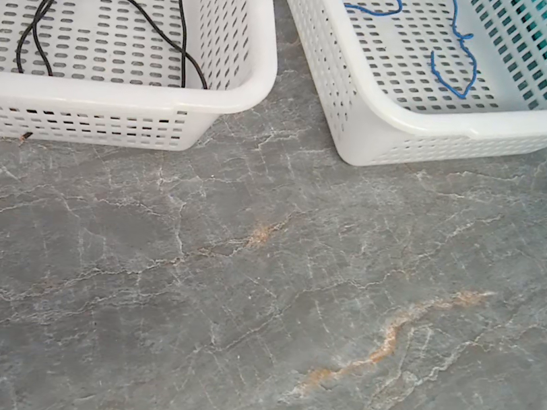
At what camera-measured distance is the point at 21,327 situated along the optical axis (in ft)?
0.87

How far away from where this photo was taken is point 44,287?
0.918 feet

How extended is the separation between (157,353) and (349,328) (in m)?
0.14

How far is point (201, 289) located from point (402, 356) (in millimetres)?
148

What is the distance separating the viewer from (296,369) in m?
0.31

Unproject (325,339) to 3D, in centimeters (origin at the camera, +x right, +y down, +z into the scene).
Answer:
(3.3, 8.7, 32.7)

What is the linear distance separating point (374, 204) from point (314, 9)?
0.15m

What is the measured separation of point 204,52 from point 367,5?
0.20 metres

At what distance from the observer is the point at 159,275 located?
1.013 ft

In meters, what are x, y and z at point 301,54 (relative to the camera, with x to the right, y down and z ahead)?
(0.022, -0.132, 0.440)

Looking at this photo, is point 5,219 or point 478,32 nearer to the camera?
point 5,219

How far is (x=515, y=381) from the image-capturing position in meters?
0.36

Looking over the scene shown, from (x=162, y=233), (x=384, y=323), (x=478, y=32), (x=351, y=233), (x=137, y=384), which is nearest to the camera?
(x=137, y=384)

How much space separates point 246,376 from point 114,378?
0.09 meters

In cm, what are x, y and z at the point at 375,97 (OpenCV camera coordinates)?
(5.8, -6.0, 29.0)

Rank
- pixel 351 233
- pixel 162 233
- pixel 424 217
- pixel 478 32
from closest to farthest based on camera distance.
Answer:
1. pixel 162 233
2. pixel 351 233
3. pixel 424 217
4. pixel 478 32

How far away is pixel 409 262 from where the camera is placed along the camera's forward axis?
377mm

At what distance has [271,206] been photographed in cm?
36.1

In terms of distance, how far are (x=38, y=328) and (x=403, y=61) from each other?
389 mm

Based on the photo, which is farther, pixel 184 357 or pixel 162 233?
pixel 162 233

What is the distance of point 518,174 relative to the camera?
454 millimetres

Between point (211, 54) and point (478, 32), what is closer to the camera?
point (211, 54)

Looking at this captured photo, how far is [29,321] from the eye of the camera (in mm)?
268
